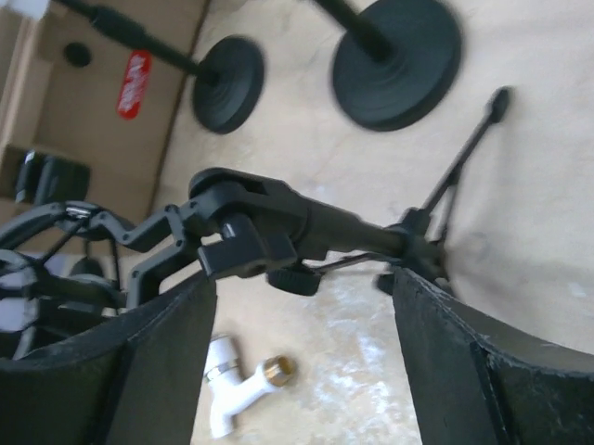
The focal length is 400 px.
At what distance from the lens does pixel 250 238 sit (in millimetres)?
124

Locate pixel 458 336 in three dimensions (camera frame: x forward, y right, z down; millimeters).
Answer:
(83, 34, 24)

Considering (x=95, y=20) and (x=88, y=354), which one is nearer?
(x=88, y=354)

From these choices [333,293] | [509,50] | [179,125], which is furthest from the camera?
[179,125]

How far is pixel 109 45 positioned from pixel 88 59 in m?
0.031

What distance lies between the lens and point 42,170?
384mm

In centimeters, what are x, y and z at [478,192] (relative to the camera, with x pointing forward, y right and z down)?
(26.2, 11.9, -2.0)

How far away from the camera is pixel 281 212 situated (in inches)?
5.54

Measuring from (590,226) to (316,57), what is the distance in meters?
0.264

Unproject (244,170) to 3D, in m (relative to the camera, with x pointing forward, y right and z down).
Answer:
(0.415, -0.053, -0.053)

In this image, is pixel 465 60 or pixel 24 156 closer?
pixel 465 60

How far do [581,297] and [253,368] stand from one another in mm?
261

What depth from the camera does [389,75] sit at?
0.984 feet

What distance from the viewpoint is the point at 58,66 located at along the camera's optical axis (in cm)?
39.0

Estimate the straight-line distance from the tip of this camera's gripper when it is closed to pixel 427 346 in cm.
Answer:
5.5

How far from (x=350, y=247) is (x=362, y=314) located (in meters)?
0.140

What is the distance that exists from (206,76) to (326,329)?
286 millimetres

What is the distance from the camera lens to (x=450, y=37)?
0.277 metres

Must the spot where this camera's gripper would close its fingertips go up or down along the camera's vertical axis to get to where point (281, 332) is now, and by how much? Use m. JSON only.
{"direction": "down", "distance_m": 0.068}

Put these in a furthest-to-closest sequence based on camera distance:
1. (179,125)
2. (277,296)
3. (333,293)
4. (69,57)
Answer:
(179,125) → (69,57) → (277,296) → (333,293)

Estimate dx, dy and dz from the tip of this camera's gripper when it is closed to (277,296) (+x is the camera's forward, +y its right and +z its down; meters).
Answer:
(0.213, -0.019, 0.038)

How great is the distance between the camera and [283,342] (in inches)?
13.64

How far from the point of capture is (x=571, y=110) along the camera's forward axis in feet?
0.771

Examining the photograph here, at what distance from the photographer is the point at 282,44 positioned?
40.9cm

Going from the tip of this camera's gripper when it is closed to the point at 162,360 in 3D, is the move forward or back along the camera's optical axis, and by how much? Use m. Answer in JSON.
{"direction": "back", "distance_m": 0.053}

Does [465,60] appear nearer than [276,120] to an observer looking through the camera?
Yes

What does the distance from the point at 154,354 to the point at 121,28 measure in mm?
346
